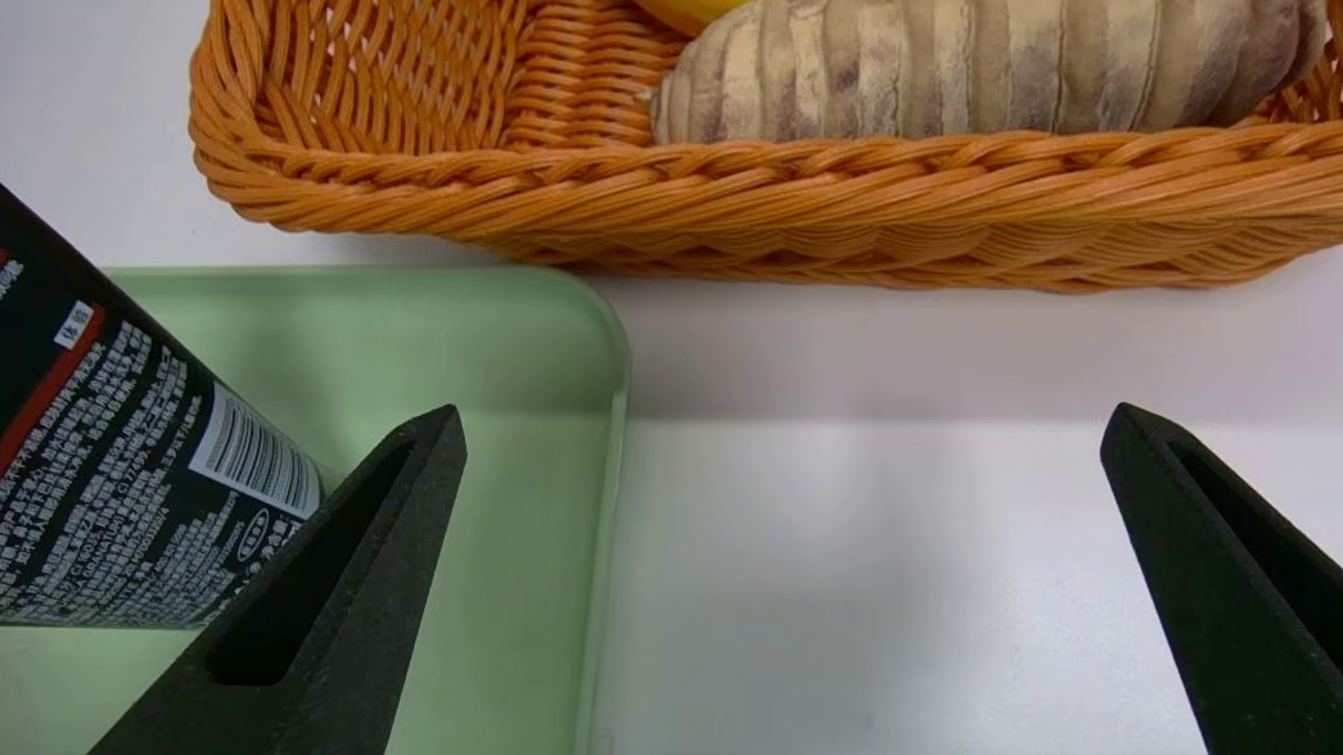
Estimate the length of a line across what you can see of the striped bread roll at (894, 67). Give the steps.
Physical size ≈ 14.3 cm
Edge pixels: (668, 73), (1315, 58)
Size in pixels = √((1315 - 668)² + (73 - 58)²) = 647 px
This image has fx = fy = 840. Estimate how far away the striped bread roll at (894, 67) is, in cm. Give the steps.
Distance from the camera = focal length · physical size / size in pixels = 840 · 14.3 / 647 = 18.6 cm
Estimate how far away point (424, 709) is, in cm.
21.7
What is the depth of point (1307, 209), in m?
0.146
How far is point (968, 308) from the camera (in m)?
0.242
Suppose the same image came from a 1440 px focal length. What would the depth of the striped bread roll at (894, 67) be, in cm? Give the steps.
Distance from the camera = focal length · physical size / size in pixels = 1440 · 14.3 / 647 = 31.8 cm
